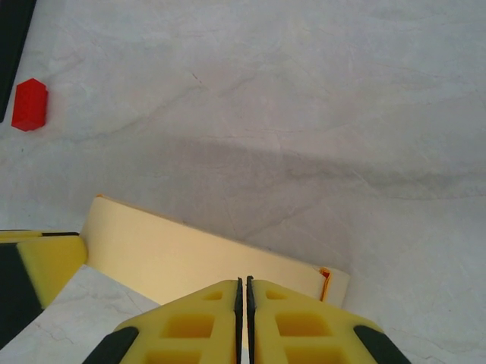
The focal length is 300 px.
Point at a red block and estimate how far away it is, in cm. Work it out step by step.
Position in the image: (30, 105)
Edge pixels: (27, 131), (33, 78)
Size in pixels = sqrt((33 - 27)^2 + (131 - 78)^2) = 53 px
True size ≈ 7.0 cm
Depth = focal length * true size / size in pixels = 300 * 7.0 / 53 = 39.6 cm
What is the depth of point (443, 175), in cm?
21.1
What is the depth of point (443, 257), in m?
0.198
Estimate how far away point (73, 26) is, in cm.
43.2
